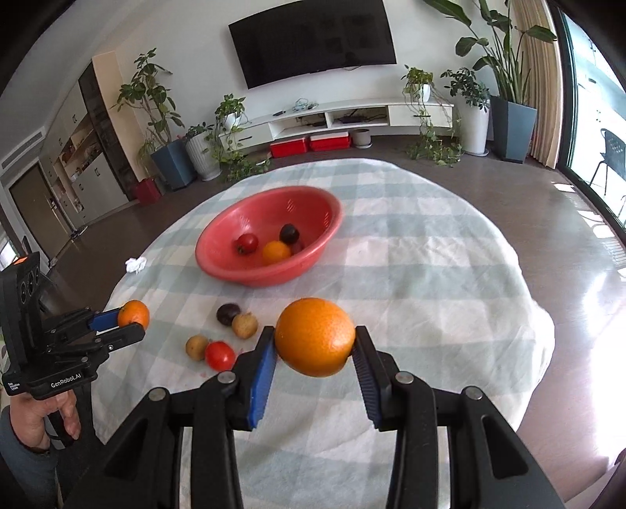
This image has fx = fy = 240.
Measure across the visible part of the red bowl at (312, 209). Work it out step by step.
Physical span ≈ 18.0 cm
Edges: (200, 266), (342, 209)
Span in the image = √((342 − 200)² + (266 − 209)²) = 153 px
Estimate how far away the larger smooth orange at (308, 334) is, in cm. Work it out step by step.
Physical span ≈ 3.6 cm
Edges: (276, 324), (351, 349)
Span in the image = √((351 − 276)² + (349 − 324)²) = 79 px
Distance = focal length × physical span / span in the image = 240 × 3.6 / 79 = 10.9 cm
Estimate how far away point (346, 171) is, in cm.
48.3
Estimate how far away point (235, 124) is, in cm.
180.6
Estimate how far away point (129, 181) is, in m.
2.353
